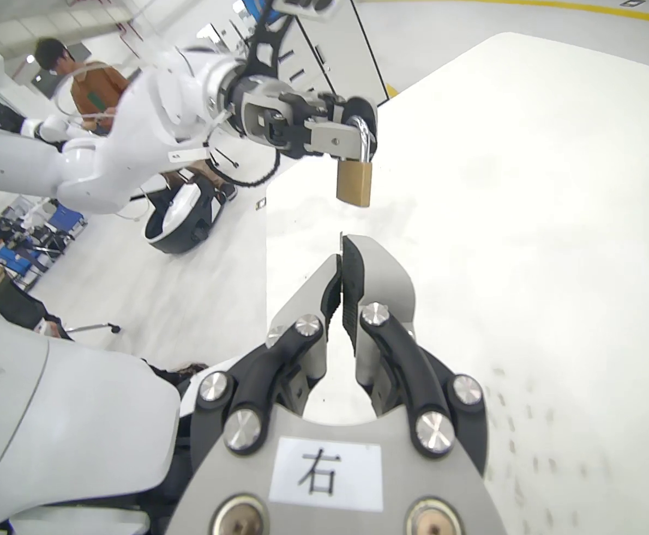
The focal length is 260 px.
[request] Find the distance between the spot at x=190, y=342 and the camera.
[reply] Roughly 1.476 meters from the viewpoint.
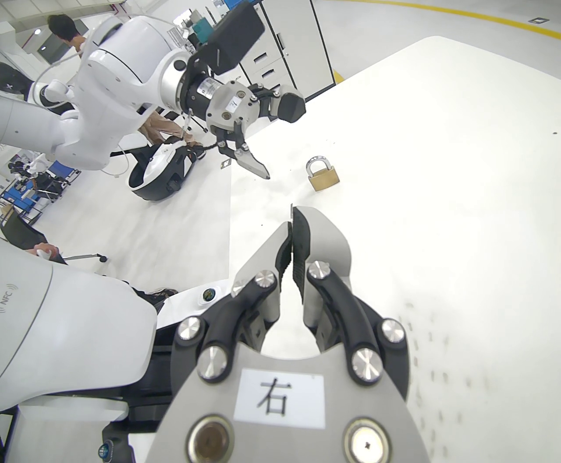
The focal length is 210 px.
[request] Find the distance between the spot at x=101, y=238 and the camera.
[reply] Roughly 2.144 meters from the viewpoint.
